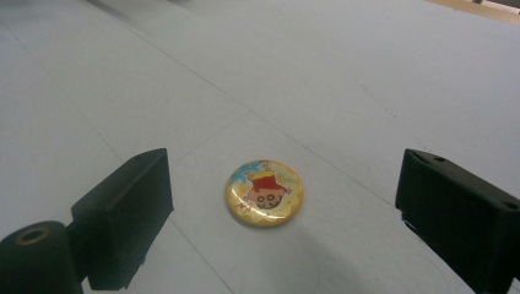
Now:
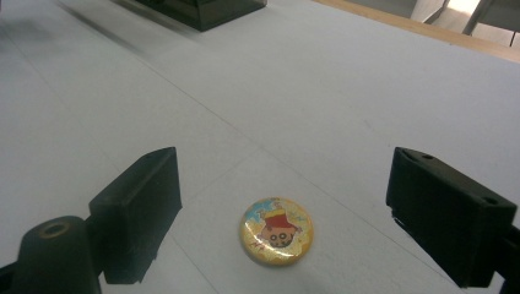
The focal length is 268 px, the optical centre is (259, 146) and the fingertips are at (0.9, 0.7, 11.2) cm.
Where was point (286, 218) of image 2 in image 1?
[275, 180]
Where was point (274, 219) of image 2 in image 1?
[262, 181]
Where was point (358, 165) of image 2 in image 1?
[354, 129]
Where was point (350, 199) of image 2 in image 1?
[343, 161]
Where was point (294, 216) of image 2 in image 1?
[284, 177]
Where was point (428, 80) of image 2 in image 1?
[430, 45]
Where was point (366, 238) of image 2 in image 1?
[359, 200]
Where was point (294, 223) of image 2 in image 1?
[284, 185]
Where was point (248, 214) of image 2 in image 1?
[234, 177]
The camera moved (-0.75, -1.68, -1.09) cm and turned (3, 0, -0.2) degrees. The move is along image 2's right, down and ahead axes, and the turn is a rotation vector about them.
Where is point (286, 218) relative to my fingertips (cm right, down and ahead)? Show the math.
Same point in image 1: (275, 180)
Lens distortion: small
With the camera's turn undone = (275, 180) rotated by (-3, 0, 0.2) degrees = (275, 194)
Disparity in y = 194 - 218 = -24 px
Pixels from centre = 194 - 146 = 48 px
Depth = (focal length * move down - pixels from centre * move ahead) / disparity = (268 * (-1.68) - 48 * (-1.09)) / (-24) = (-450.24 - (-52.32)) / (-24) = -397.92 / (-24) = 16.6 cm
Right of the camera = (x - centre x) * depth / focal length = (286 - 259) * 16.6 / 268 = 1.7 cm
Down from the camera = (y - centre y) * depth / focal length = (218 - 146) * 16.6 / 268 = 4.5 cm
Offset = (right, down, depth) - fingertips = (1.7, 4.5, 16.6) - (0.9, 0.7, 11.2) = (0.8, 3.8, 5.4) cm
Would closing now pinch that exact spot? no
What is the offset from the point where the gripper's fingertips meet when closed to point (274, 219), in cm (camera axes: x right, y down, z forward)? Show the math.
Same point in image 1: (262, 181)
Lens distortion: small
With the camera's turn undone = (262, 181) rotated by (-3, 0, 0.2) degrees = (262, 195)
Disparity in y = 195 - 219 = -24 px
Pixels from centre = 195 - 146 = 49 px
Depth = (focal length * move down - pixels from centre * move ahead) / disparity = (268 * (-1.68) - 49 * (-1.09)) / (-24) = (-450.24 - (-53.41)) / (-24) = -396.83 / (-24) = 16.5 cm
Right of the camera = (x - centre x) * depth / focal length = (274 - 259) * 16.5 / 268 = 0.9 cm
Down from the camera = (y - centre y) * depth / focal length = (219 - 146) * 16.5 / 268 = 4.5 cm
Offset = (right, down, depth) - fingertips = (0.9, 4.5, 16.5) - (0.9, 0.7, 11.2) = (0.0, 3.8, 5.3) cm
Would closing now pinch that exact spot? no
